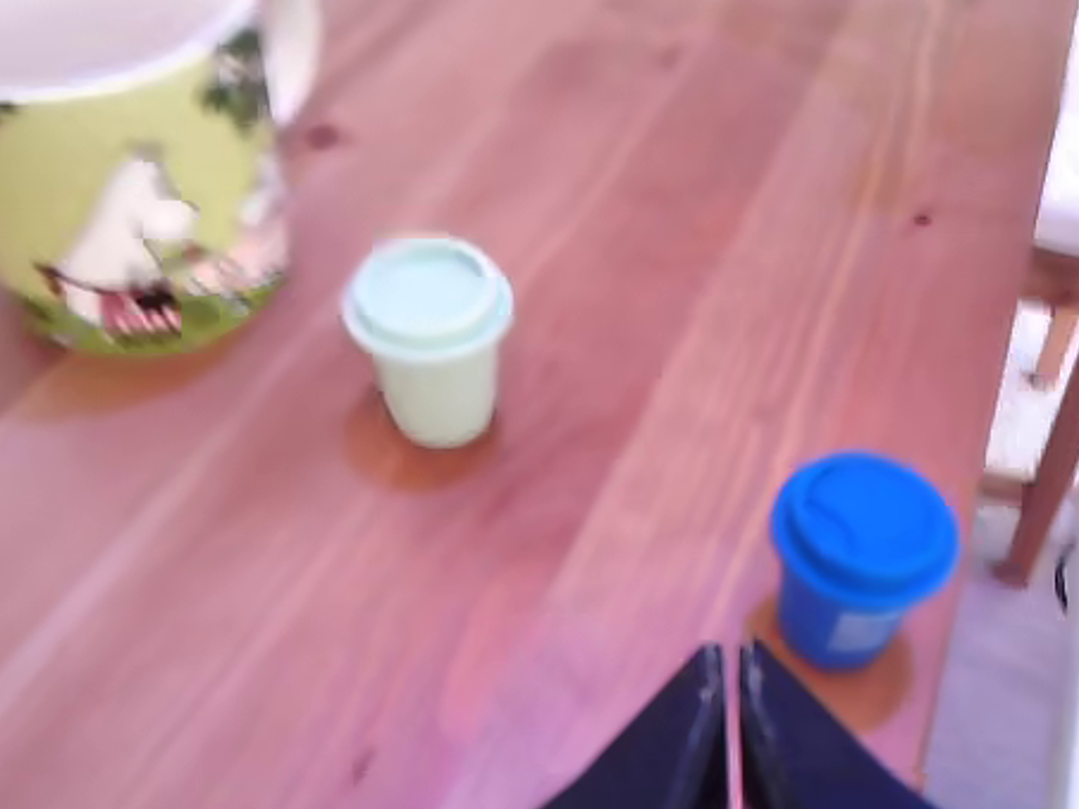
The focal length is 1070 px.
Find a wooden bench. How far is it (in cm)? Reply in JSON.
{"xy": [631, 168], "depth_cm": 34.3}
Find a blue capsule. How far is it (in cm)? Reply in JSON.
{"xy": [860, 554], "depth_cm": 20.2}
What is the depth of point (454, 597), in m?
0.235
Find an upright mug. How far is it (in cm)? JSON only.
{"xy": [91, 118], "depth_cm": 21.7}
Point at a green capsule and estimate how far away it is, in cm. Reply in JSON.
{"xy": [430, 332], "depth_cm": 23.0}
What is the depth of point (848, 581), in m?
0.199
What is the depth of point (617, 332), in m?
0.293
